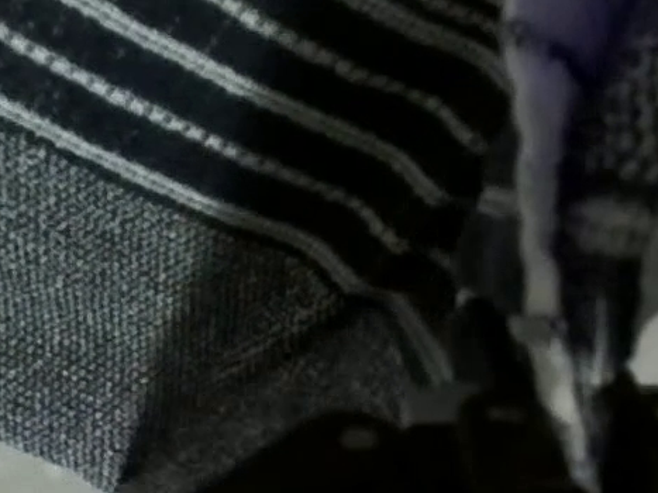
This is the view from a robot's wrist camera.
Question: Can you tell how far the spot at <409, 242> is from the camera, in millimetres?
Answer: 321 millimetres

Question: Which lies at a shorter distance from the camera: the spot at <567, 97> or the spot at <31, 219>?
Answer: the spot at <567, 97>

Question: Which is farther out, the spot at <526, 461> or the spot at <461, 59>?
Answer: the spot at <461, 59>

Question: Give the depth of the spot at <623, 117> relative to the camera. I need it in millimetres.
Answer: 145 millimetres

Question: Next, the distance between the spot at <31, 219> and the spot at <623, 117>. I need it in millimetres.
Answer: 217 millimetres

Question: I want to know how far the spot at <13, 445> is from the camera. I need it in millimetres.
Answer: 373 millimetres

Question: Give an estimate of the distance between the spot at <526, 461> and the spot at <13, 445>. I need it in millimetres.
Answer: 296 millimetres

